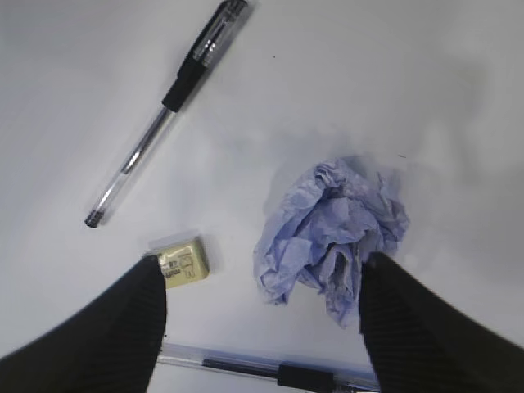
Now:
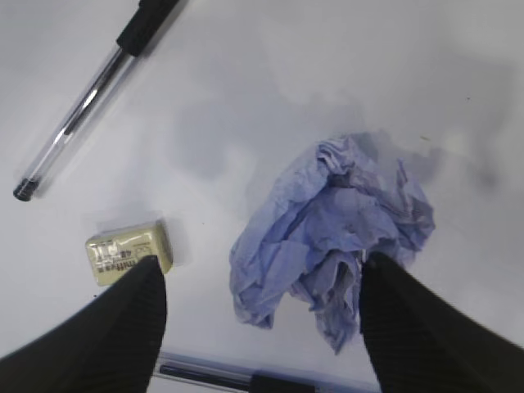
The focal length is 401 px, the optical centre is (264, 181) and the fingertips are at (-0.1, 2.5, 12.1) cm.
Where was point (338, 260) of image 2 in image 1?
[335, 251]
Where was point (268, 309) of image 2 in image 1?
[283, 289]
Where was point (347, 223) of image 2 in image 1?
[341, 223]
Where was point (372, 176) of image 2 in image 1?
[360, 187]
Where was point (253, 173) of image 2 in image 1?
[269, 196]
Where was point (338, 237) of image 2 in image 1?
[335, 233]
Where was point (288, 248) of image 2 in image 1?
[296, 242]
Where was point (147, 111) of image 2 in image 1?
[186, 152]
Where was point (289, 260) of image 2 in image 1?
[297, 251]
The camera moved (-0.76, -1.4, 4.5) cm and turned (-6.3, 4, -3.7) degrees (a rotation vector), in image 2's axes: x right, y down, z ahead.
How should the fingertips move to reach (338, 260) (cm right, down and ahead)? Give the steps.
Match in image 1: (335, 251)
Lens distortion: small
Corrected for the turn = (335, 251) rotated by (6.3, -4, 3.7) degrees = (303, 209)
Shift in y = 209 - 260 = -51 px
Pixels from centre = 209 - 181 = 28 px
Depth = (focal length × move down - pixels from centre × move ahead) / shift = (401 × (-1.4) - 28 × 4.5) / (-51) = (-561.4 - 126) / (-51) = -687.4 / (-51) = 13.5 cm
Right of the camera = (x - centre x) × depth / focal length = (338 - 264) × 13.5 / 401 = 2.5 cm
Down from the camera = (y - centre y) × depth / focal length = (260 - 181) × 13.5 / 401 = 2.7 cm
Offset = (right, down, depth) - fingertips = (2.5, 2.7, 13.5) - (-0.1, 2.5, 12.1) = (2.6, 0.2, 1.4) cm
Would closing now pinch that exact spot? maybe
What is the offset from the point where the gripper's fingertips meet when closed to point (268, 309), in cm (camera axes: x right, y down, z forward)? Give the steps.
Match in image 1: (283, 289)
Lens distortion: small
Corrected for the turn = (283, 289) rotated by (6.3, -4, 3.7) degrees = (249, 243)
Shift in y = 243 - 309 = -66 px
Pixels from centre = 243 - 181 = 62 px
Depth = (focal length × move down - pixels from centre × move ahead) / shift = (401 × (-1.4) - 62 × 4.5) / (-66) = (-561.4 - 279) / (-66) = -840.4 / (-66) = 12.7 cm
Right of the camera = (x - centre x) × depth / focal length = (268 - 264) × 12.7 / 401 = 0.1 cm
Down from the camera = (y - centre y) × depth / focal length = (309 - 181) × 12.7 / 401 = 4.1 cm
Offset = (right, down, depth) - fingertips = (0.1, 4.1, 12.7) - (-0.1, 2.5, 12.1) = (0.2, 1.6, 0.6) cm
Would closing now pinch that exact spot? maybe
